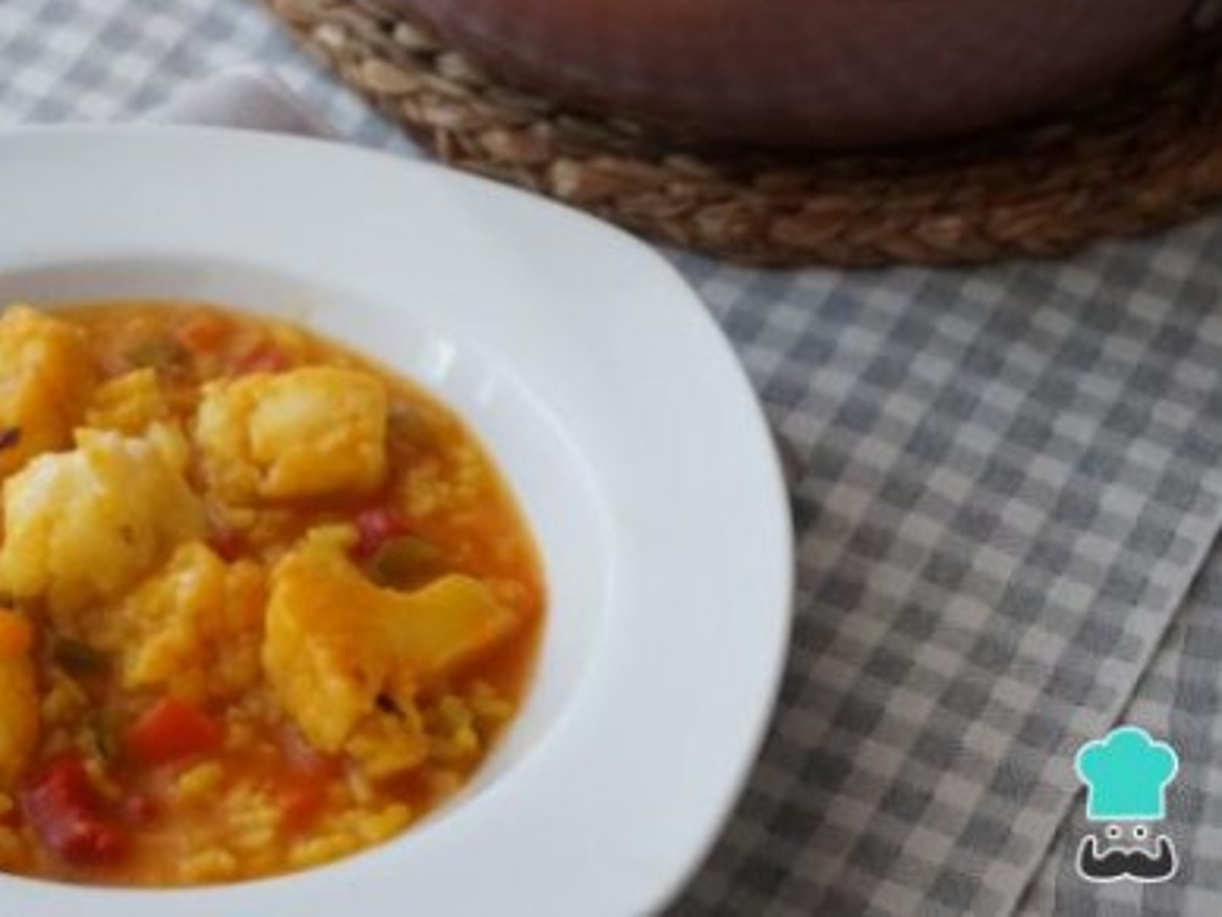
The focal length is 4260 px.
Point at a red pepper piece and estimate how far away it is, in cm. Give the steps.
Pixel: (70, 814)
Edge pixels: (42, 776), (108, 858)
Span in the image = sqrt((108 - 42)^2 + (858 - 776)^2) = 105 px
Actual span: about 1.9 cm
Depth = focal length * actual span / span in the image = 4260 * 1.9 / 105 = 77.1 cm
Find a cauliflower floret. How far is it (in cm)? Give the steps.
Pixel: (370, 647)
Edge pixels: (266, 644), (502, 641)
Span in the image = sqrt((502 - 266)^2 + (644 - 641)^2) = 236 px
Actual span: about 4.4 cm
Depth = focal length * actual span / span in the image = 4260 * 4.4 / 236 = 79.4 cm
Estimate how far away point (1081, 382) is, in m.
0.933
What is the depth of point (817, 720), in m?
0.855
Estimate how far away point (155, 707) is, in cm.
79.0
